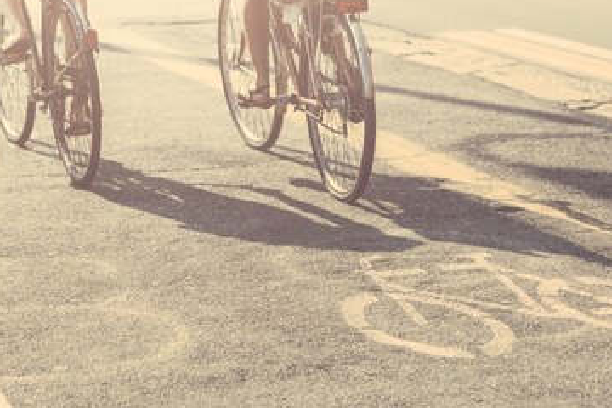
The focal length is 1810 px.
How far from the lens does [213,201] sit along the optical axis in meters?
7.49

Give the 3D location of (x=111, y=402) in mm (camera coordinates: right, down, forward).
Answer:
(-536, 546, 4977)

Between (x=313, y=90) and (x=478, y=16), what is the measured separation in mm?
6233

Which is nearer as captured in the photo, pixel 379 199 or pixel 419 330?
pixel 419 330

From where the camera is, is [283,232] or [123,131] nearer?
[283,232]

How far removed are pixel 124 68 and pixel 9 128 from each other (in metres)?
2.32

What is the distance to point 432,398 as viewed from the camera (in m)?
4.97

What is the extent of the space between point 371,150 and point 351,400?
2.23 m

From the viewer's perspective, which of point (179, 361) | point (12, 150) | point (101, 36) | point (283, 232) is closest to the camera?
point (179, 361)

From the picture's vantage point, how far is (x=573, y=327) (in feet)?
18.4

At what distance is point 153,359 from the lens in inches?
211

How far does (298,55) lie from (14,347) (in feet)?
8.43

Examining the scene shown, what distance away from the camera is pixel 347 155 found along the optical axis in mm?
7415

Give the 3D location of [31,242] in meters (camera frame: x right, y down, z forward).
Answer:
(-1.04, 0.15, 6.86)

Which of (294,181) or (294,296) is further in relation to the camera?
(294,181)

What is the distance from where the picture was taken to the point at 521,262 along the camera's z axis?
6.39m

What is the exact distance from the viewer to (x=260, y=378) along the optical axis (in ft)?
17.0

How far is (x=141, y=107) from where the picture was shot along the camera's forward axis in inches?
383

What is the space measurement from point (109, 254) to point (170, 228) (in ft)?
1.46

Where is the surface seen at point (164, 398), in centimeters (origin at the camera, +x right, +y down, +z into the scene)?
(-39, 54, 500)

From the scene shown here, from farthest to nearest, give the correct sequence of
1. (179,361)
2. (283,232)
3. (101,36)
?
(101,36), (283,232), (179,361)

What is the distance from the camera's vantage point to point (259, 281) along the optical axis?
6.23 meters

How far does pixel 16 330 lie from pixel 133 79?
515cm
